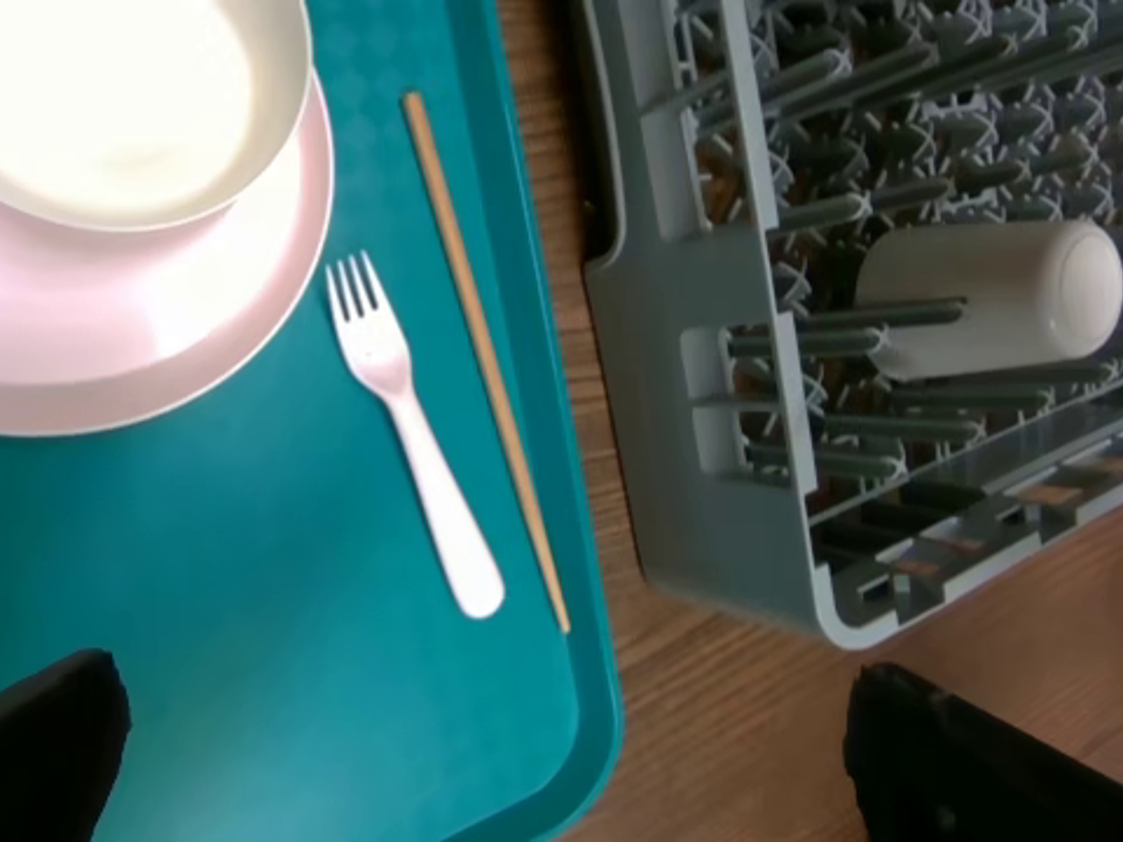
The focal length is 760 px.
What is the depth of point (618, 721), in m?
0.349
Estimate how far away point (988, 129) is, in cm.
41.2
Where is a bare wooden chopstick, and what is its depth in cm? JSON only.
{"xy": [422, 129], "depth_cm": 30.2}
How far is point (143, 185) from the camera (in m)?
0.263
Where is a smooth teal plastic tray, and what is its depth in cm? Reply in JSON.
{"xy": [197, 541], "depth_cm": 28.1}
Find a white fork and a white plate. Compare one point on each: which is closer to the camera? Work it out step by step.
White fork: at (375, 347), depth ≈ 29.8 cm
White plate: at (15, 326), depth ≈ 25.0 cm
Comparison: 25.0 < 29.8
Answer: white plate
